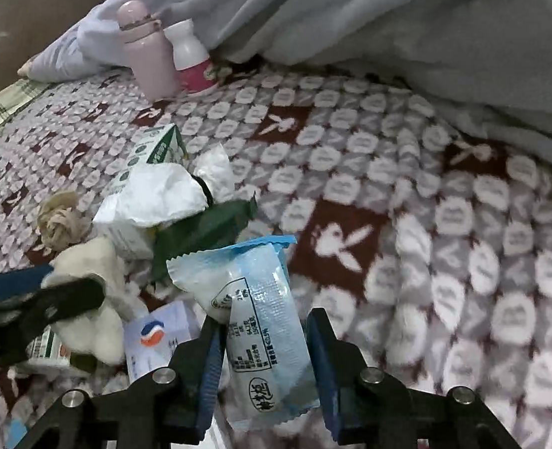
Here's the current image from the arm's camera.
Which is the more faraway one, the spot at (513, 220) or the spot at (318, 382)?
the spot at (513, 220)
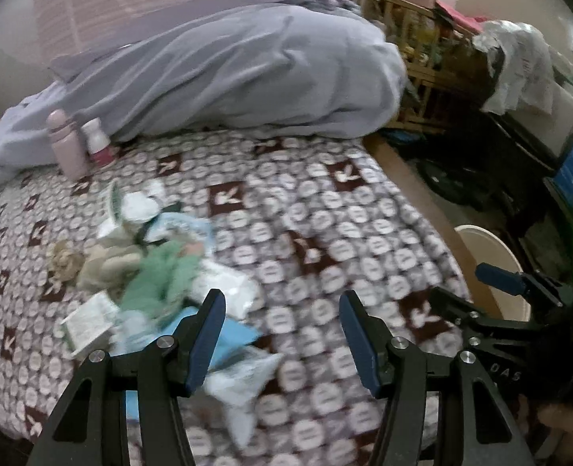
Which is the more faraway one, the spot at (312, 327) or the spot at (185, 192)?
the spot at (185, 192)
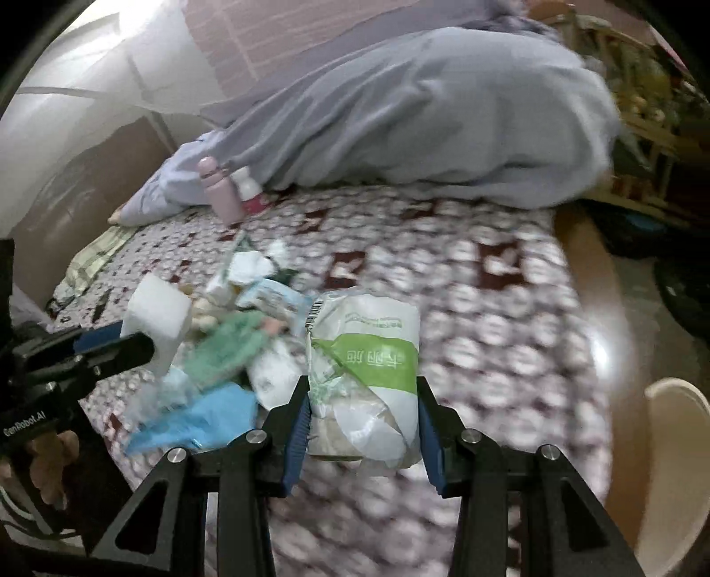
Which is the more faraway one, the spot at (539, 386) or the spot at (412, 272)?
the spot at (412, 272)
